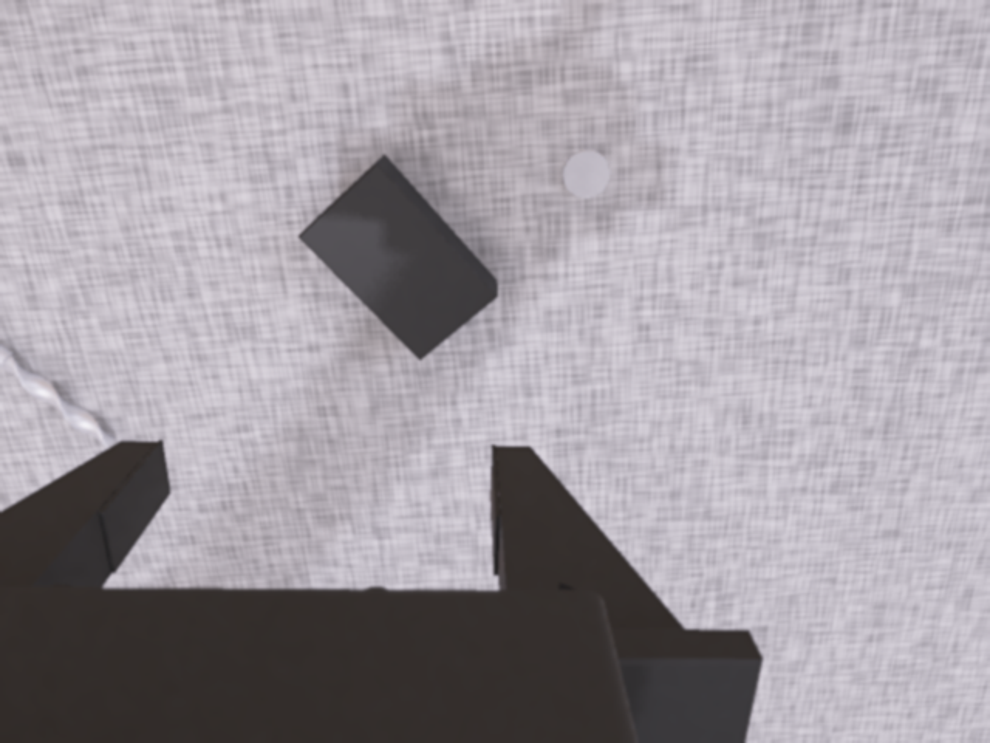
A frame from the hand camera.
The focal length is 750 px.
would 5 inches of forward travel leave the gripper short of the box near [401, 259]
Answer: Yes.
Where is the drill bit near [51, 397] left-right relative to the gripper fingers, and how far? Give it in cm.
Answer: 17.0 to the left
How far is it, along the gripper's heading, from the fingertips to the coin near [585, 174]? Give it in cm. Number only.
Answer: 19.4
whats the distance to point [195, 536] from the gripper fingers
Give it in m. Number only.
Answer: 0.284
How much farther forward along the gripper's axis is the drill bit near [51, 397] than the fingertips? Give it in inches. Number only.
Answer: 7.8
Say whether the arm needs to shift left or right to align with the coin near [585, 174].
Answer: right
